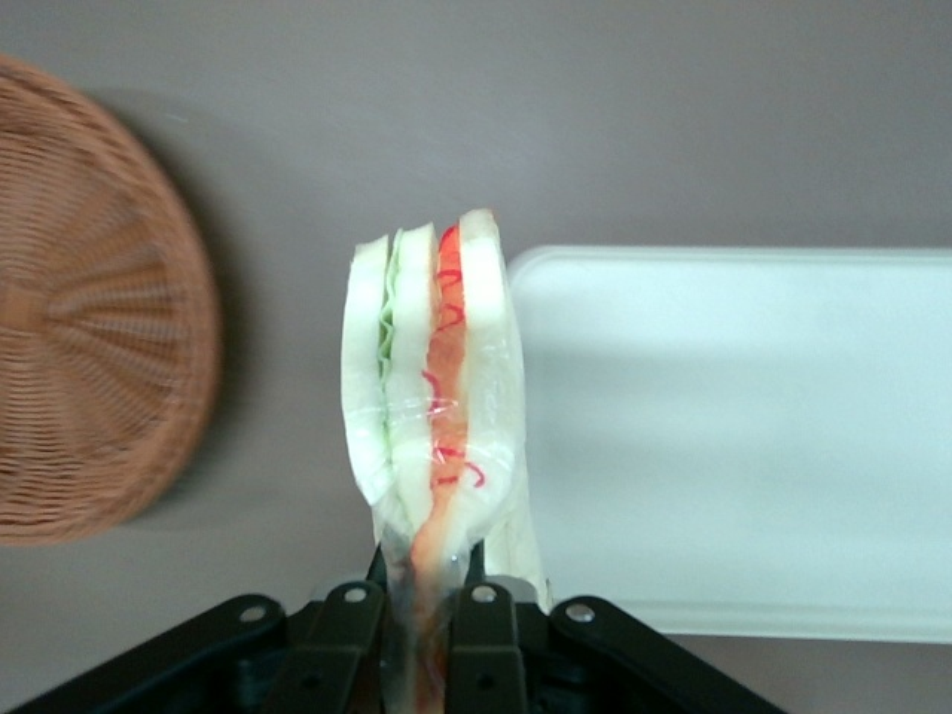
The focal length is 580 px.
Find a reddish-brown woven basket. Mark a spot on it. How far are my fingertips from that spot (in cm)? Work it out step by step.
Where the fingertips would meet: at (437, 549), depth ~ 16.3 cm
Reddish-brown woven basket: at (107, 289), depth ~ 36.6 cm
Forward = object depth - fingertip depth = 36.6 - 16.3 = 20.3 cm
Right of the fingertips ~ -22.5 cm
Down from the fingertips ~ -10.1 cm
Distance = sqrt(forward**2 + right**2 + down**2) = sqrt(20.3**2 + (-22.5)**2 + (-10.1)**2) = 31.9 cm
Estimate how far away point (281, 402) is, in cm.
39.1
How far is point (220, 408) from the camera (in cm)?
39.4
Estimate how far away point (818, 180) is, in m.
0.35
